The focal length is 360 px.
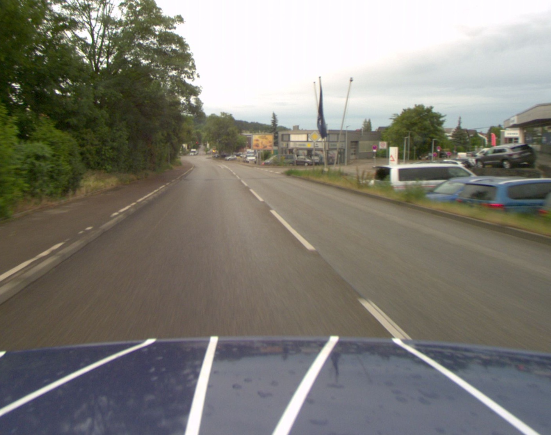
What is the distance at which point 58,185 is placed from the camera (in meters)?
9.99

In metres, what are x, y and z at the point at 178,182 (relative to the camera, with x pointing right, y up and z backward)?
(-5.96, 2.05, -20.87)

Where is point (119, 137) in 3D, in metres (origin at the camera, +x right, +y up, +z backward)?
(-8.25, 4.15, -17.32)

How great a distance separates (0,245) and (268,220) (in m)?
5.60

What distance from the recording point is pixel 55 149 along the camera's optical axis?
983 cm

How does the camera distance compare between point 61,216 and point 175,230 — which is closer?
point 175,230

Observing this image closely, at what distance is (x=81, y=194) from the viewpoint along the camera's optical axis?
39.7 feet

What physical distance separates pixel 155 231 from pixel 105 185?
9.09 metres

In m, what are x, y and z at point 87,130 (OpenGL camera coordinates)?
(-9.49, 4.28, -16.18)

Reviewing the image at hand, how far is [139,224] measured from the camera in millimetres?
8544

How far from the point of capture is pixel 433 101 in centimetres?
8147

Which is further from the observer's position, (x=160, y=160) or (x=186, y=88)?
(x=160, y=160)

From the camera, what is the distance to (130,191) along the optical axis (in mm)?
14980

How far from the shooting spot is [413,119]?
270ft

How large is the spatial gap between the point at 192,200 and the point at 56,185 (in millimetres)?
4808

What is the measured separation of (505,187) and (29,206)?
13247 mm

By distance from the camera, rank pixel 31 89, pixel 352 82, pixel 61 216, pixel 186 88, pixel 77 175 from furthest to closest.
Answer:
pixel 352 82
pixel 186 88
pixel 31 89
pixel 77 175
pixel 61 216

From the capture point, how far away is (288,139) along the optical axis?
223 ft

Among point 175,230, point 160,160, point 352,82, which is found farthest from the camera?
point 160,160

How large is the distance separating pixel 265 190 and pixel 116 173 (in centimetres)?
834

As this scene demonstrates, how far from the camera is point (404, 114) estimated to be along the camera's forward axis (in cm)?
8187

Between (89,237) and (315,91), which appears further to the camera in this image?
(315,91)

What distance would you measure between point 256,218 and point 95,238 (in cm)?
393
